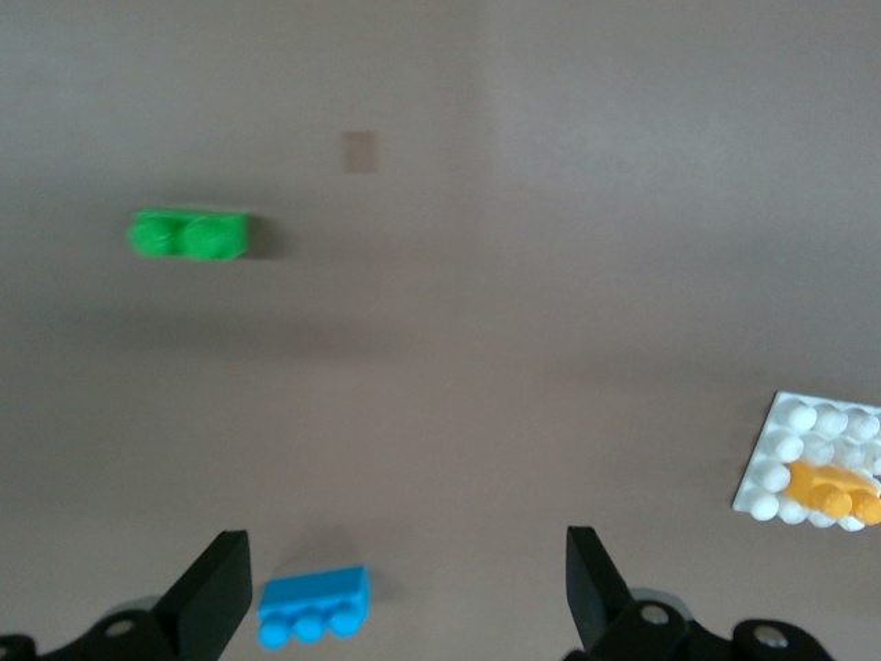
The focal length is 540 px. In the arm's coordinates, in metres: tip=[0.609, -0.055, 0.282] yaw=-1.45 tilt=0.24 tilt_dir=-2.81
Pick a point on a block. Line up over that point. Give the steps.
Block: pixel (300, 606)
Going straight down, the gripper lands at: (412, 299)
Gap right in the image ≈ -0.110 m
Gap up in the image ≈ -0.264 m
Image right, in the arm's axes = (cos(yaw), sin(yaw)) = (cos(-1.45), sin(-1.45)) = (0.121, -0.993)
Image up, in the arm's axes = (-sin(yaw), cos(yaw)) = (0.993, 0.121)
Move = gap right * image right + gap up * image up = -0.110 * (0.121, -0.993) + (-0.264) * (0.993, 0.121) = (-0.275, 0.077) m
Target = tip + move = (0.609, -0.055) + (-0.275, 0.077) = (0.334, 0.022) m
Length of the move = sqrt((-0.275)^2 + 0.077^2) = 0.286 m
Lined up before moving (within 0.02 m)? 0.286 >= 0.02, so no
